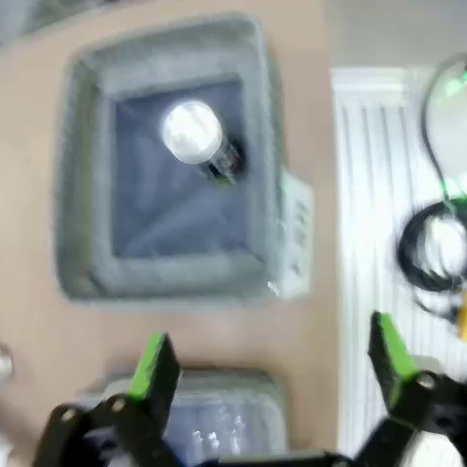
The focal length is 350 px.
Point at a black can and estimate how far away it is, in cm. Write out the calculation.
Pixel: (196, 136)
Edges: (185, 163), (222, 126)
Apparent size = √((222 − 185)² + (163 − 126)²) = 52 px
Real size ≈ 4.1 cm
Depth = focal length × real size ÷ apparent size = 350 × 4.1 ÷ 52 = 27.6 cm
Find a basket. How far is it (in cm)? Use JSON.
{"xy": [88, 186], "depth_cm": 37.8}
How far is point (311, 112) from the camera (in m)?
0.37
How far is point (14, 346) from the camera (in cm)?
41.6
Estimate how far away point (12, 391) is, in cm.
41.8
